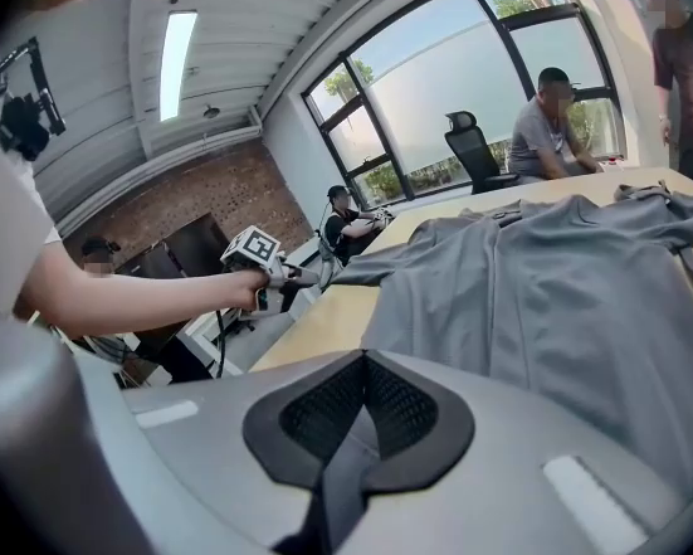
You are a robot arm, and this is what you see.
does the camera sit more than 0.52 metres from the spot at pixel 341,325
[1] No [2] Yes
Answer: 1
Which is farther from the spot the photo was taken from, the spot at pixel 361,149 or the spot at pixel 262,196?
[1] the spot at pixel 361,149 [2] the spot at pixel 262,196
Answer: 2
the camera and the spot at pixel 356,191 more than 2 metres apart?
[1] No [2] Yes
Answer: 2
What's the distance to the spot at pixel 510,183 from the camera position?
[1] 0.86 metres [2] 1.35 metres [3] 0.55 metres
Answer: 1
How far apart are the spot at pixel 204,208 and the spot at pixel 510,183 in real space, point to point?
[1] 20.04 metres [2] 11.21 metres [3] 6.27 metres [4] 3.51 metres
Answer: 4
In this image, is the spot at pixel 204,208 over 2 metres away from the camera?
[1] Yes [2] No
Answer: 1
